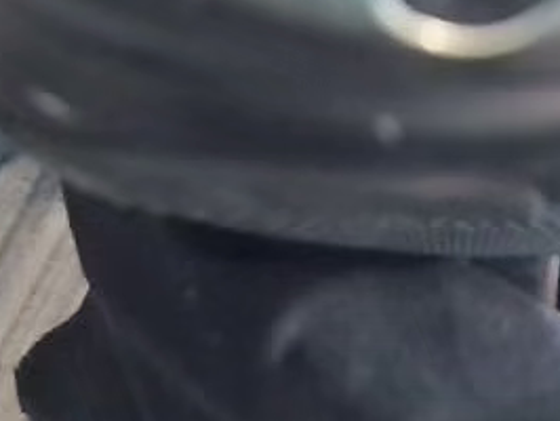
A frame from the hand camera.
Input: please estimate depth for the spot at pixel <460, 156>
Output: The z-distance from the camera to the spot at pixel <460, 156> is 5.2 cm.
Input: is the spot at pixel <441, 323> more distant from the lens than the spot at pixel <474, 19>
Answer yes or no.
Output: yes
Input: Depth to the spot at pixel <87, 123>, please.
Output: The spot at pixel <87, 123> appears at a camera distance of 6.2 cm.
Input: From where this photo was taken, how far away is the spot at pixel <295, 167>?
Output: From the viewpoint of this photo, the spot at pixel <295, 167> is 5.8 cm away.
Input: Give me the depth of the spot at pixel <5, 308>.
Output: From the viewpoint of this photo, the spot at pixel <5, 308> is 64.3 cm away.
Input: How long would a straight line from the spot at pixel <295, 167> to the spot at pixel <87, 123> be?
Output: distance from the spot at pixel <295, 167> to the spot at pixel <87, 123> is roughly 1.8 cm
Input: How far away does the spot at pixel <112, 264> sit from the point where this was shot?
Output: The depth of the spot at pixel <112, 264> is 10.3 cm.
